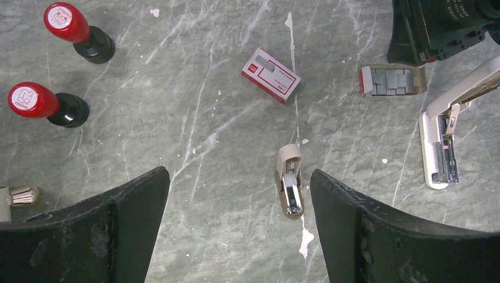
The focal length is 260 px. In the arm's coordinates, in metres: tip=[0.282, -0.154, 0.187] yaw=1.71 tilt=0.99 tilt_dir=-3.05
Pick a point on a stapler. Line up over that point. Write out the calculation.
Stapler: at (438, 119)
Spot straight below the gripper: (233, 170)
Error right in the picture ≈ 0.258 m
Error up in the picture ≈ 0.068 m
Picture right, in the arm's axes = (cos(yaw), sin(yaw)) = (cos(1.71), sin(1.71)) = (-0.139, 0.990)
Picture up, in the arm's axes = (-sin(yaw), cos(yaw)) = (-0.990, -0.139)
Move = error right × picture right + error up × picture up = 0.258 × (-0.139, 0.990) + 0.068 × (-0.990, -0.139) = (-0.103, 0.246) m
New position = tip + move = (0.282, -0.154) + (-0.103, 0.246) = (0.179, 0.092) m
Length of the move = √((-0.103)² + 0.246²) = 0.267 m
Lined up to begin with (within 0.02 m)? 0.267 ≥ 0.02, so no
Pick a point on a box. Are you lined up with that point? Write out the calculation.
Box: at (265, 71)
Spot straight below the gripper: (233, 170)
Error right in the picture ≈ 0.038 m
Error up in the picture ≈ 0.126 m
Picture right, in the arm's axes = (cos(yaw), sin(yaw)) = (cos(1.71), sin(1.71)) = (-0.139, 0.990)
Picture up, in the arm's axes = (-sin(yaw), cos(yaw)) = (-0.990, -0.139)
Move = error right × picture right + error up × picture up = 0.038 × (-0.139, 0.990) + 0.126 × (-0.990, -0.139) = (-0.130, 0.020) m
New position = tip + move = (0.282, -0.154) + (-0.130, 0.020) = (0.152, -0.134) m
Length of the move = √((-0.130)² + 0.020²) = 0.132 m
Lined up (within 0.02 m)? 0.132 ≥ 0.02, so no
